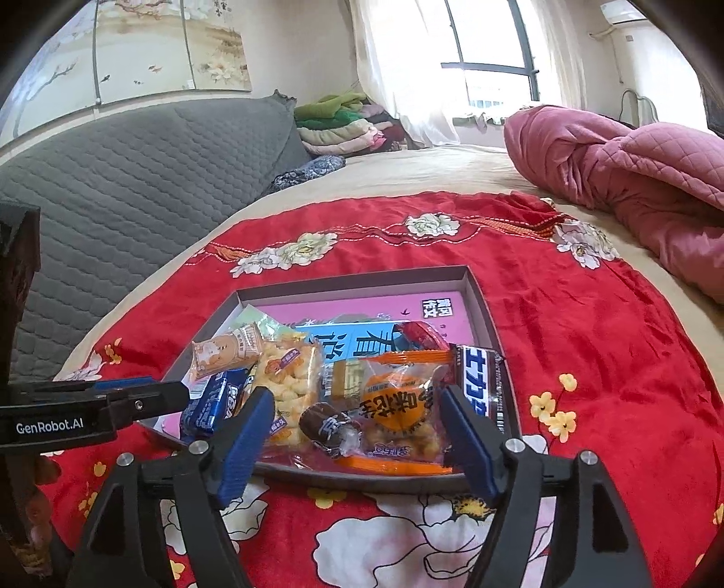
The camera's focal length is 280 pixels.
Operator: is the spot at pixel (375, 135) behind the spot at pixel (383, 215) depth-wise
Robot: Yes.
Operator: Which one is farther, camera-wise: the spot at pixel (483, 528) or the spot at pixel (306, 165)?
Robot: The spot at pixel (306, 165).
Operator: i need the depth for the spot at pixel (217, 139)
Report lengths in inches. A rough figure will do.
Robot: Roughly 34 inches.
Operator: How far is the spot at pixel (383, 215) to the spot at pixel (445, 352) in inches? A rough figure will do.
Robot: Roughly 16 inches.
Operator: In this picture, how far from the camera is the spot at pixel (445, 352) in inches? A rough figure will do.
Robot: Roughly 7 inches.
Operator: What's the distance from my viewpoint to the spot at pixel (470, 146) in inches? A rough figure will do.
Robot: Roughly 54 inches.
